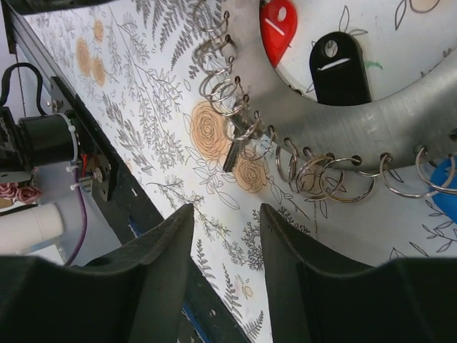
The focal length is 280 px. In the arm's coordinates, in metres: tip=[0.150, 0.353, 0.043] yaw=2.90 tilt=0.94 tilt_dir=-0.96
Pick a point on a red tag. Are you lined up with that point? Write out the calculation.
Red tag: pixel (278, 14)
Going straight down, the gripper lands at: (261, 196)
Error right in the picture ≈ 0.011 m
Error up in the picture ≈ 0.095 m
Picture right, in the arm's axes = (cos(yaw), sin(yaw)) = (cos(2.90), sin(2.90)) = (-0.971, 0.239)
Picture up, in the arm's axes = (-sin(yaw), cos(yaw)) = (-0.239, -0.971)
Move = error right · picture right + error up · picture up = 0.011 · (-0.971, 0.239) + 0.095 · (-0.239, -0.971) = (-0.033, -0.090) m
Goal = tip + move = (0.150, 0.353) + (-0.033, -0.090) = (0.117, 0.263) m
Length of the move = √((-0.033)² + (-0.090)²) = 0.096 m
Lined up (within 0.02 m)? 0.096 ≥ 0.02, so no
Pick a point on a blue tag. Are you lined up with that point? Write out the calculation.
Blue tag: pixel (441, 198)
Going straight down, the gripper lands at: (261, 196)
Error right in the picture ≈ 0.086 m
Error up in the picture ≈ 0.026 m
Picture right, in the arm's axes = (cos(yaw), sin(yaw)) = (cos(2.90), sin(2.90)) = (-0.971, 0.239)
Picture up, in the arm's axes = (-sin(yaw), cos(yaw)) = (-0.239, -0.971)
Move = error right · picture right + error up · picture up = 0.086 · (-0.971, 0.239) + 0.026 · (-0.239, -0.971) = (-0.090, -0.005) m
Goal = tip + move = (0.150, 0.353) + (-0.090, -0.005) = (0.060, 0.348) m
Length of the move = √((-0.090)² + (-0.005)²) = 0.090 m
Lined up (within 0.02 m)? 0.090 ≥ 0.02, so no
